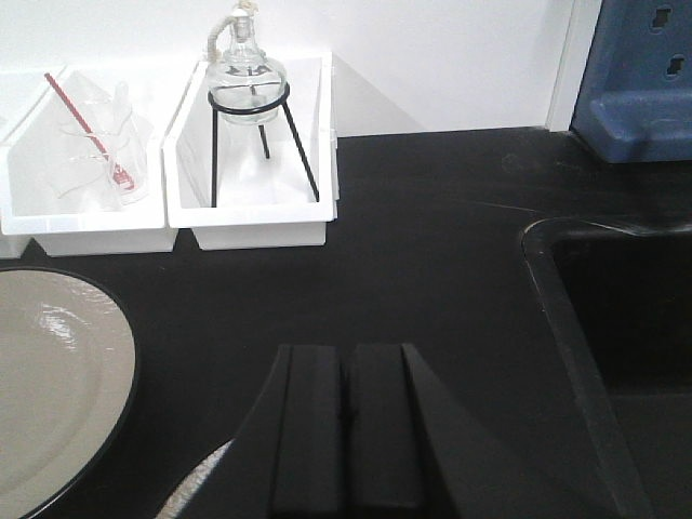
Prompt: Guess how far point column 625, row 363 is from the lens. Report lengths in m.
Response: roughly 0.674 metres

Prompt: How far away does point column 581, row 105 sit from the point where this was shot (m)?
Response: roughly 0.651 metres

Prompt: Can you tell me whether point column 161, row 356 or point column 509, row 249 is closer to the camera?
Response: point column 161, row 356

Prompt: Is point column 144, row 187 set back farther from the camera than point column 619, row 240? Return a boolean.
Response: true

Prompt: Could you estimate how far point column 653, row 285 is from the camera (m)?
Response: roughly 0.585 metres

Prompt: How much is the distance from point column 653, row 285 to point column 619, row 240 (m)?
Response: roughly 0.084 metres

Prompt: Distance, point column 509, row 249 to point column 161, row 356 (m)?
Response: roughly 0.339 metres

